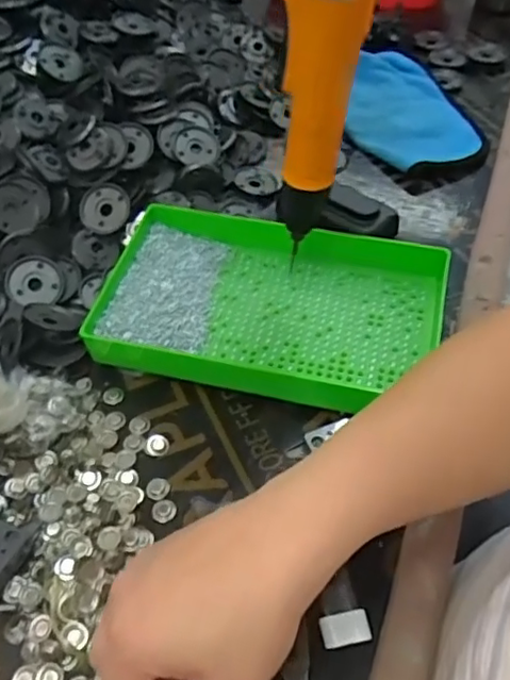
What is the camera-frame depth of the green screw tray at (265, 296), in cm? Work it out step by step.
Opposite edges: (101, 287), (440, 340)
True span across the view ≈ 25.5 cm
Apparent span = √((440 - 101)² + (340 - 287)²) = 343 px
Focal length ≈ 650 px
Depth = focal length · true span / apparent span = 650 · 25.5 / 343 = 48.3 cm
